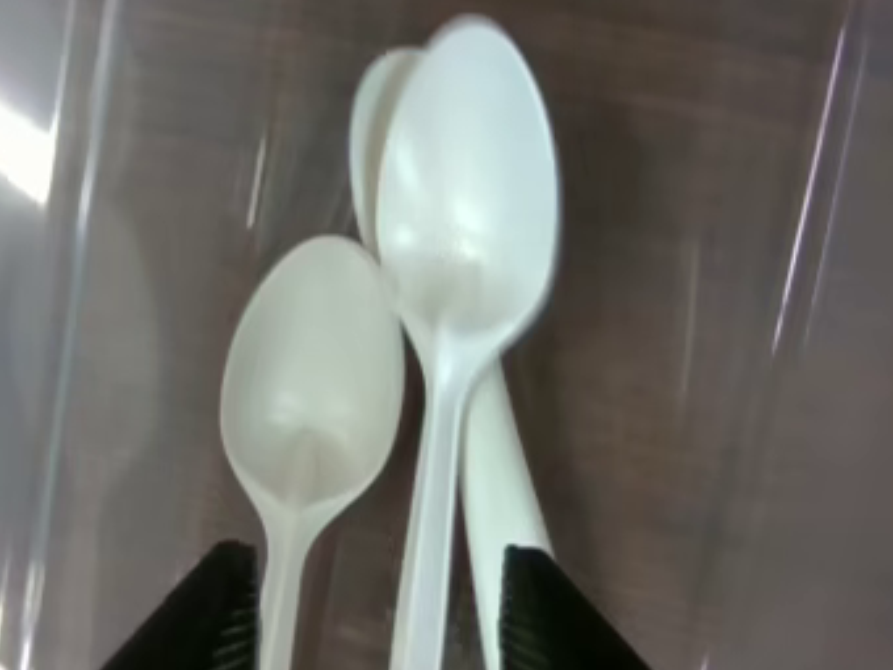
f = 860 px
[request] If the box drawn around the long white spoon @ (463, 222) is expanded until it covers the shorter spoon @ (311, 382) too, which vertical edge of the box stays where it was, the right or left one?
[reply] right
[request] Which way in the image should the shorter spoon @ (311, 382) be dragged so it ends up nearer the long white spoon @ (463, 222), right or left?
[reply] right
